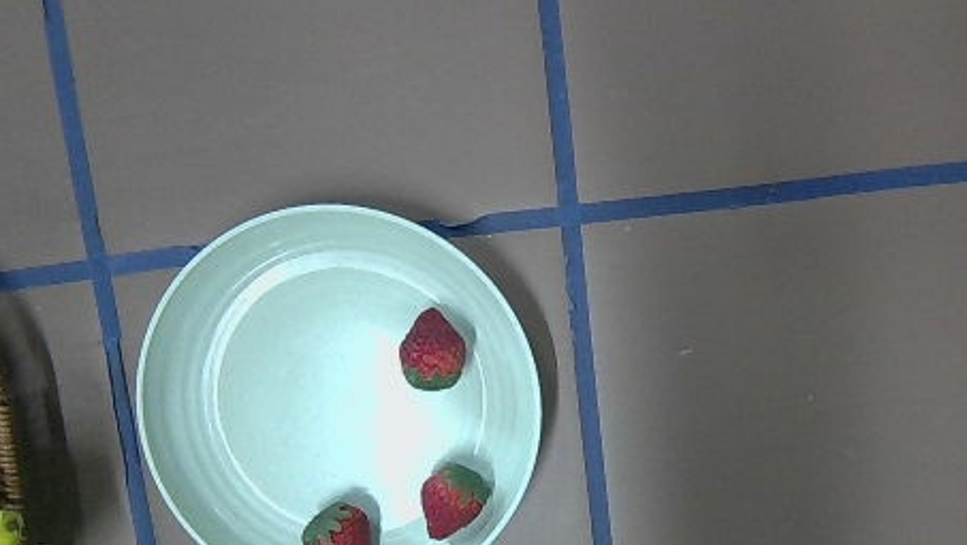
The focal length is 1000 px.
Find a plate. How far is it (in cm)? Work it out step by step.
Pixel: (280, 409)
Endpoints: (137, 390), (542, 414)
Apparent size = sqrt((542 - 137)^2 + (414 - 390)^2) = 406 px
Real size: about 19.7 cm
Distance = focal length * real size / apparent size = 1000 * 19.7 / 406 = 48.5 cm
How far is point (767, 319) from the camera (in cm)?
49.3
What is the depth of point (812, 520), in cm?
51.0
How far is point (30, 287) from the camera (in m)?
0.503
